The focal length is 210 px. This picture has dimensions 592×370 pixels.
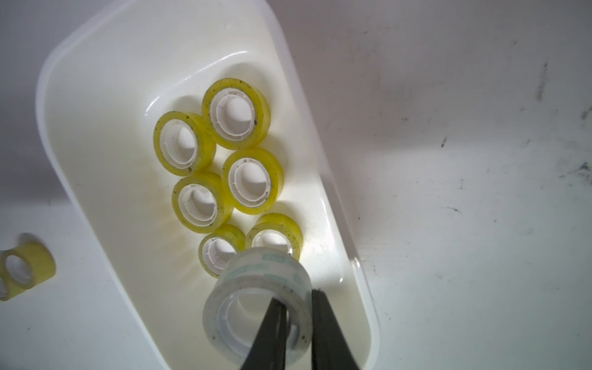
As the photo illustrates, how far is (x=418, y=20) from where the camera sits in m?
0.139

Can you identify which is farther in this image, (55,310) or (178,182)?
(55,310)

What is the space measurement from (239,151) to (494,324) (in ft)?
0.834

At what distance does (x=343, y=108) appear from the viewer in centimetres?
15.9

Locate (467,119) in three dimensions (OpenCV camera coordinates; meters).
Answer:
(0.122, -0.043, 0.147)

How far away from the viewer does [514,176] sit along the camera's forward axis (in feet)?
0.491

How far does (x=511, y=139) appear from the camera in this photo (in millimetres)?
145

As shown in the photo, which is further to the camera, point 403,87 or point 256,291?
point 403,87

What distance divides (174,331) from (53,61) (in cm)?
18.5

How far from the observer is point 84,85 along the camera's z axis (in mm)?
136

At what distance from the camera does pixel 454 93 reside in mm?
145

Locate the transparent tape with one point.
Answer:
(256, 308)

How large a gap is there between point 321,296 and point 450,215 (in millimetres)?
135

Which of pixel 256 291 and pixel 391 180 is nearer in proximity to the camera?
pixel 256 291

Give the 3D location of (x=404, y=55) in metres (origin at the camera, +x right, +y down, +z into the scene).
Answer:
(0.077, -0.084, 0.145)

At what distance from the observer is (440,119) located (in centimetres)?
15.0

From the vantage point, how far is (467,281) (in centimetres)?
17.2

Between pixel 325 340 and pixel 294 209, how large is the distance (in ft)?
0.396
